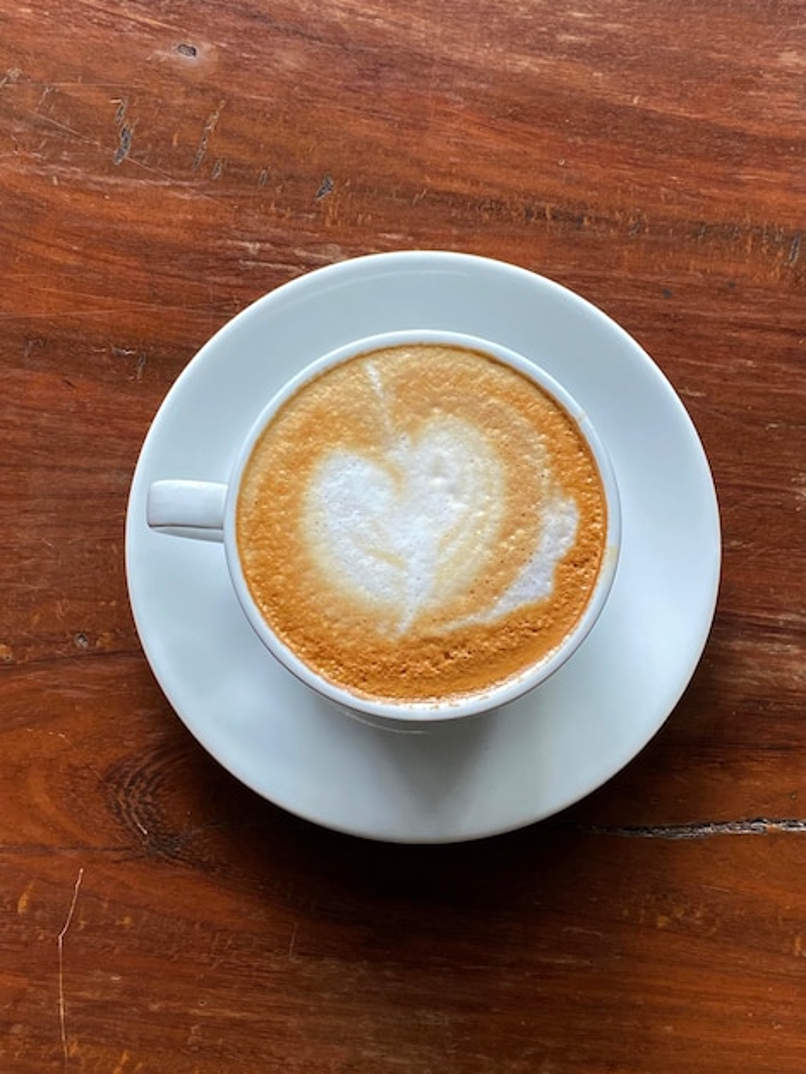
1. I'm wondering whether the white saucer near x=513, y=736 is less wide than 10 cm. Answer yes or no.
No.
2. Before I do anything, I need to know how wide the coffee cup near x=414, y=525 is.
9.4 cm.
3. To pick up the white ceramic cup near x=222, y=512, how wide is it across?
9.3 cm.
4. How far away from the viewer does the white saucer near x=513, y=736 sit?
44.5 cm.
